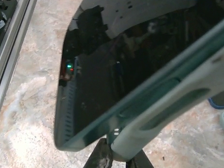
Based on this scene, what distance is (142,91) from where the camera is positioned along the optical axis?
5.2 cm

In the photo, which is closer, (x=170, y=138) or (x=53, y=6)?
(x=170, y=138)

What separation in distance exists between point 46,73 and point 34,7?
0.772ft

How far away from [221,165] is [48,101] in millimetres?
267

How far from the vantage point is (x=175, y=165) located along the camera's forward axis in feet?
0.832

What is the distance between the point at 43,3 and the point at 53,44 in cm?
15.6

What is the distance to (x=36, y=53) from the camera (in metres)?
0.364

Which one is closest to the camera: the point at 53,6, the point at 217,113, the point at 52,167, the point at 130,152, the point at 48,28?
the point at 130,152

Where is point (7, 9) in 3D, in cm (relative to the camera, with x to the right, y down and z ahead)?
(-23.9, -17.1, 42.8)

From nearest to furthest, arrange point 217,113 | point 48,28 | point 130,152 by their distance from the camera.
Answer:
1. point 130,152
2. point 217,113
3. point 48,28

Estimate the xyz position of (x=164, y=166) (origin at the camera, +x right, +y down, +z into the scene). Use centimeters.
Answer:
(6.9, 10.9, 25.3)

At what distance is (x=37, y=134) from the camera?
0.890 ft

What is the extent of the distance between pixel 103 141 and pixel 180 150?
0.709ft

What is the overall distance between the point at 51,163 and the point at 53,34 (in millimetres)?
259

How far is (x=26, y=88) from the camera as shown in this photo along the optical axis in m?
0.316

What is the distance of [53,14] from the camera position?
44.0 cm

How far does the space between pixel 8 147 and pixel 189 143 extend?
0.253 meters

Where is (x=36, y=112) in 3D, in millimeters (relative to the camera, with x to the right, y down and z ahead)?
(-116, 44, 291)

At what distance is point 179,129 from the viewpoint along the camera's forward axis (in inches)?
11.16

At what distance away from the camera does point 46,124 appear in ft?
0.920

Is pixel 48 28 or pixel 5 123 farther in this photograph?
pixel 48 28

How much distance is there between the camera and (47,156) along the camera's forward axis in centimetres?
25.4
